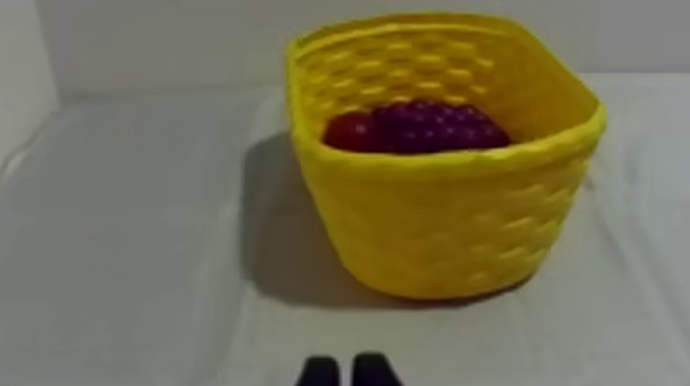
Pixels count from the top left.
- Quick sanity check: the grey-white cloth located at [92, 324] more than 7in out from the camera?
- Yes.
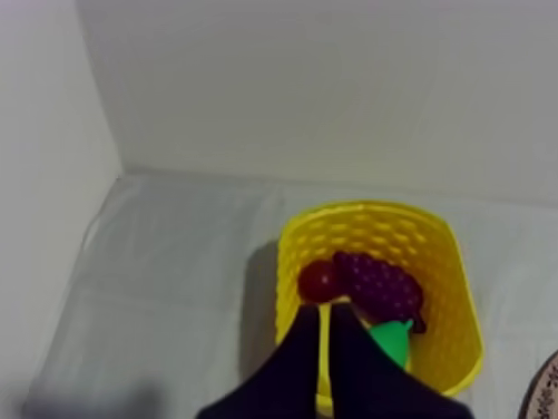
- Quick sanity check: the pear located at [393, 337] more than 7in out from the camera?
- Yes.
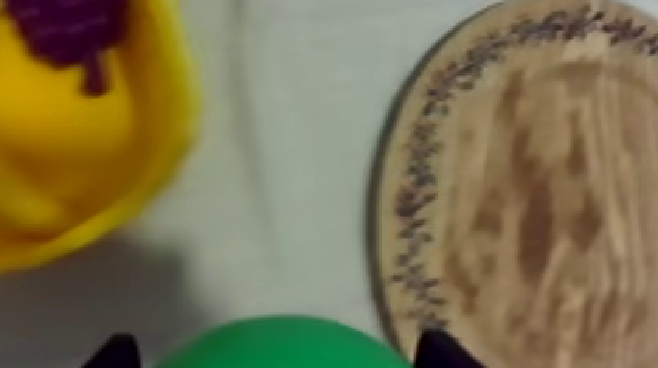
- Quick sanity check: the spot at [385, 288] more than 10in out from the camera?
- Yes.
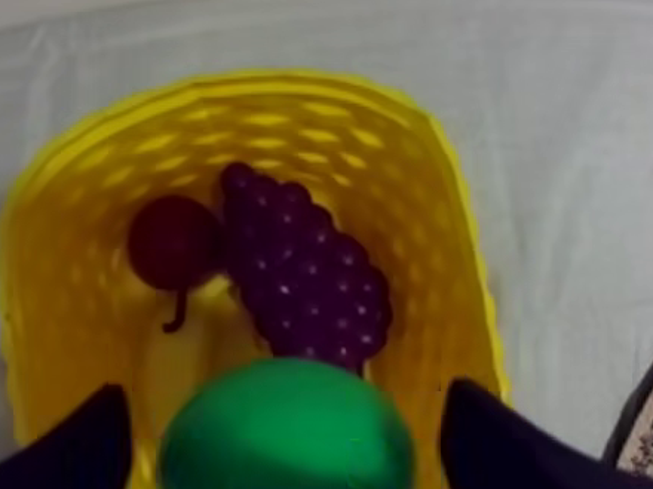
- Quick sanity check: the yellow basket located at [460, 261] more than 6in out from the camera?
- Yes.
